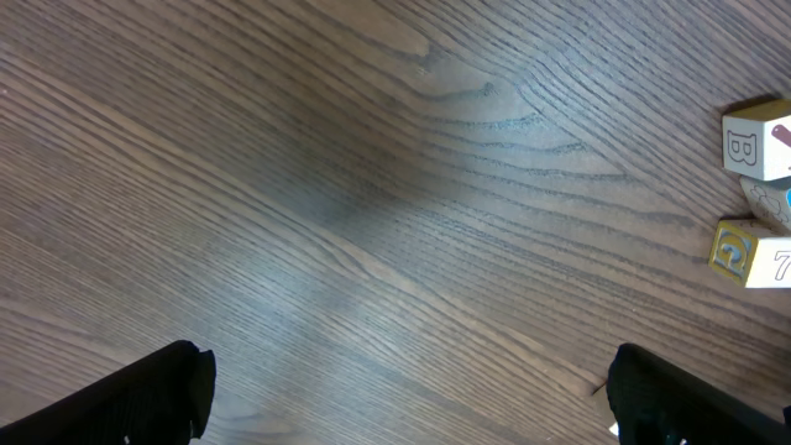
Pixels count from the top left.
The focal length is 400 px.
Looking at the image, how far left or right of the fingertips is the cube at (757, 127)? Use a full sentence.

The off-center distance of the cube at (757, 127) from the gripper centerline is 17.5 centimeters to the right.

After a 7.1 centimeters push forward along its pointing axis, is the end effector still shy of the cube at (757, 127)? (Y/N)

Y.

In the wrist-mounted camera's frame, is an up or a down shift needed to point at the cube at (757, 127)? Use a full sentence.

To line up on the cube at (757, 127), the camera view shows the gripper should go up.

